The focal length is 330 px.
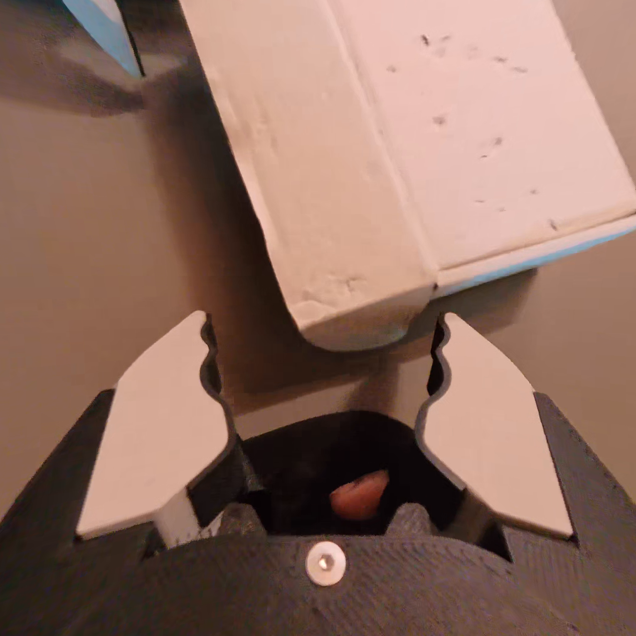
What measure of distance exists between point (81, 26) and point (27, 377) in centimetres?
16.4

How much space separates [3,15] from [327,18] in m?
0.151

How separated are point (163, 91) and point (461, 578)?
0.213 metres

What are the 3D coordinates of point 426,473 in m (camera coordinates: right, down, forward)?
(0.023, 0.033, 0.069)

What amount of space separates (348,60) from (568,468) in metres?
0.144

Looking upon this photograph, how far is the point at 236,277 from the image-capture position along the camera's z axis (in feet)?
0.515

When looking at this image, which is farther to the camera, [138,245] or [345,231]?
[138,245]

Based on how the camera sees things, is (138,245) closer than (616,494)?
No

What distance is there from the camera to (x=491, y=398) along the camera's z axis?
83 mm

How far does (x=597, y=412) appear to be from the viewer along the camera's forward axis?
0.177m

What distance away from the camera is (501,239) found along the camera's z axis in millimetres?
122

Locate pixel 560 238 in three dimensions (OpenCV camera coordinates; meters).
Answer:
(0.093, -0.029, 0.126)

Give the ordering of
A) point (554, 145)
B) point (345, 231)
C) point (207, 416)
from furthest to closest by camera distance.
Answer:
point (554, 145)
point (345, 231)
point (207, 416)

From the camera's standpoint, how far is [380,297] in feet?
0.358

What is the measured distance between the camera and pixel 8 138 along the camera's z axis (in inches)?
5.95

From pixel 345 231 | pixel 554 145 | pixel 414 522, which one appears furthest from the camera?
pixel 554 145

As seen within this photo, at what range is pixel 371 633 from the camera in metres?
0.041

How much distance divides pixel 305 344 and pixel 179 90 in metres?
0.138

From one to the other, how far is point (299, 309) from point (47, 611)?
81 mm

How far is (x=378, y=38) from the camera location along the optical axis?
131mm

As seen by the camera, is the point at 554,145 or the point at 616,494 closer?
the point at 616,494

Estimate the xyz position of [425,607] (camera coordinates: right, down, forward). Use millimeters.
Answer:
(15, 40, 43)

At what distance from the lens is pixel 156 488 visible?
6.3cm
